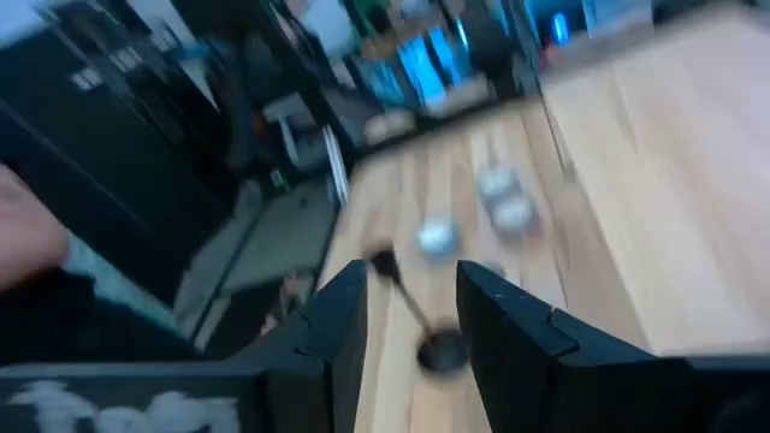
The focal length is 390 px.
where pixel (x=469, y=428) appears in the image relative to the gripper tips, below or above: Below.
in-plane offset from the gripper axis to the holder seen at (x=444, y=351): Right 2 inches / down 9 inches.
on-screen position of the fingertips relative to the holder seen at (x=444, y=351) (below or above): Above.
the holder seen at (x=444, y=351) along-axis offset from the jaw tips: 10 inches.
